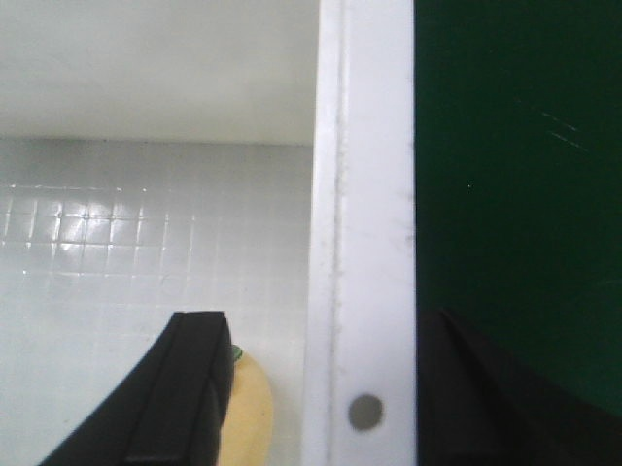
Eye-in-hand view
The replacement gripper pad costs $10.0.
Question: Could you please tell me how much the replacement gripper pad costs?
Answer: The replacement gripper pad costs $10.0.

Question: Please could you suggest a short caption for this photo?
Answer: Gripper above a white edge

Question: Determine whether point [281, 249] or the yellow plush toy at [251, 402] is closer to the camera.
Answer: the yellow plush toy at [251, 402]

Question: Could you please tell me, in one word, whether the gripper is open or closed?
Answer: Open

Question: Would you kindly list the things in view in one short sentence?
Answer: In view are dark gripper fingers, a rounded yellow-orange object with a bit of green, a long white bar with a dark round spot, a pale surface with a grid-like reflection, and a dark green area.

